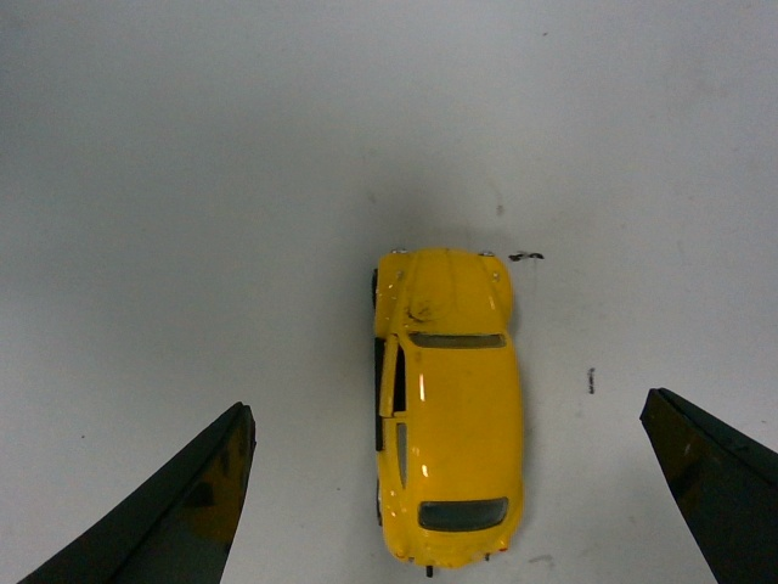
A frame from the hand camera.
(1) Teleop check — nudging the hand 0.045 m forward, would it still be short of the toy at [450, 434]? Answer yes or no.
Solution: No.
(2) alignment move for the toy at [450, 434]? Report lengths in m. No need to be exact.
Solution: right: 0.01; down: 0.03
